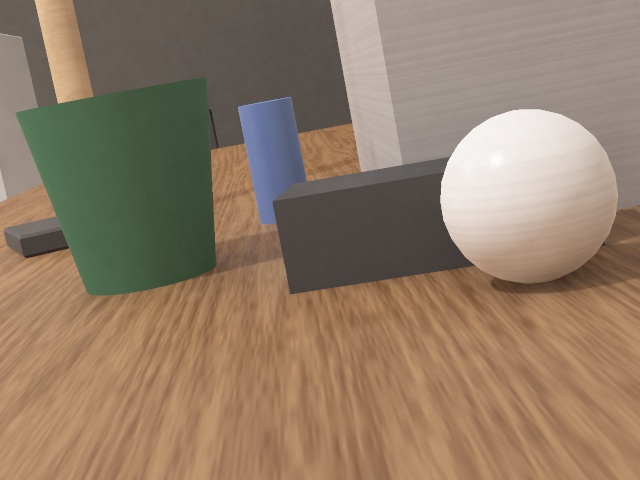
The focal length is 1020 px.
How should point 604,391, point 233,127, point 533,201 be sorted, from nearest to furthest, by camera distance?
1. point 604,391
2. point 533,201
3. point 233,127

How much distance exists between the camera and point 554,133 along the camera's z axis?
31.4 centimetres

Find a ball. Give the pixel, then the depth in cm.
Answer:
(529,196), 30.7 cm

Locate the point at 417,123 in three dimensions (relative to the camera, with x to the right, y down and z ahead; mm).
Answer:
(41, -49, 431)

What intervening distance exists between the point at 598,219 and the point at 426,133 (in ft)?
0.425

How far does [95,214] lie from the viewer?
449 millimetres

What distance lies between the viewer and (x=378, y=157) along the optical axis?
554 mm

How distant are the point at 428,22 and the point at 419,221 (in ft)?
0.311

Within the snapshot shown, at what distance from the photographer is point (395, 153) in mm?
455

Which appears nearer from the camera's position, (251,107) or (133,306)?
(133,306)

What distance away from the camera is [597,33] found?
428 millimetres

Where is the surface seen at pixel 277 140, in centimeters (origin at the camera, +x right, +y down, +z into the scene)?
(-2.5, -5.7, 58.9)

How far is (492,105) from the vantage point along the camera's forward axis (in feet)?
1.413

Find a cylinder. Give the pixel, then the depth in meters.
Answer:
(271, 151), 0.590 meters

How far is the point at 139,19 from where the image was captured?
4.176 meters

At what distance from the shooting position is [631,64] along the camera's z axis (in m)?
0.430

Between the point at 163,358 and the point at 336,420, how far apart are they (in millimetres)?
105

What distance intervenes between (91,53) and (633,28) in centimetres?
416.2
